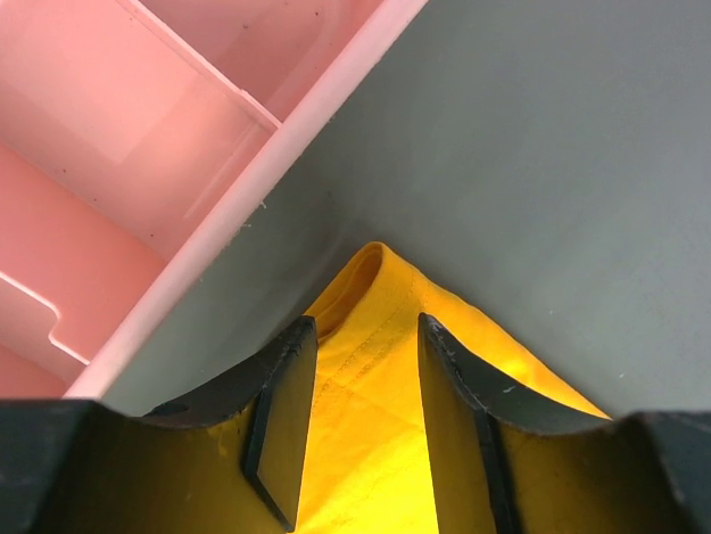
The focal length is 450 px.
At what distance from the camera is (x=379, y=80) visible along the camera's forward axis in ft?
0.513

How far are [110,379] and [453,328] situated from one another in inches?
4.47

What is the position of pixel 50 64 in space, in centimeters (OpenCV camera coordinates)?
(-9.5, -6.3, 13.9)

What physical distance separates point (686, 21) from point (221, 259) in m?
0.198

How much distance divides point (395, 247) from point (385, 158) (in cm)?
3.4

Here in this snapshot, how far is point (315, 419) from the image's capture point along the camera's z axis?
0.539ft

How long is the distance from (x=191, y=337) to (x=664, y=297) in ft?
0.664

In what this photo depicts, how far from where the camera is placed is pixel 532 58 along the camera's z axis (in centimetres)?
16.2

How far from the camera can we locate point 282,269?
167 mm

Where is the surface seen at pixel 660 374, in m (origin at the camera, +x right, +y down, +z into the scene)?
(0.143, 0.050, 0.204)

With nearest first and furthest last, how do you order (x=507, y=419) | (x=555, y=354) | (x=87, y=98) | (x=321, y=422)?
(x=507, y=419), (x=87, y=98), (x=321, y=422), (x=555, y=354)

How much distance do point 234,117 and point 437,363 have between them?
10.5 cm

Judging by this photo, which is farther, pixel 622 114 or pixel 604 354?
pixel 604 354

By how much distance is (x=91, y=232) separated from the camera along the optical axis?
0.441ft

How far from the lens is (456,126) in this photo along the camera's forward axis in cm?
16.4

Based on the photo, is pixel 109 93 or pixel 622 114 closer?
pixel 109 93

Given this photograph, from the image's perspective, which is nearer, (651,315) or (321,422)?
(321,422)

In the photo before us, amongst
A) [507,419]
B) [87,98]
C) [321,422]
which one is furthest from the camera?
[321,422]

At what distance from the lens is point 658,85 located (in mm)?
172

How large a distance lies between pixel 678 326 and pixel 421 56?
167 mm

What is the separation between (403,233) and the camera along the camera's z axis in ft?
0.559

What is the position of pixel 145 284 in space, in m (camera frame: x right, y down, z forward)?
(-0.062, 0.005, 0.131)

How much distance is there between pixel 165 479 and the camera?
4.9cm
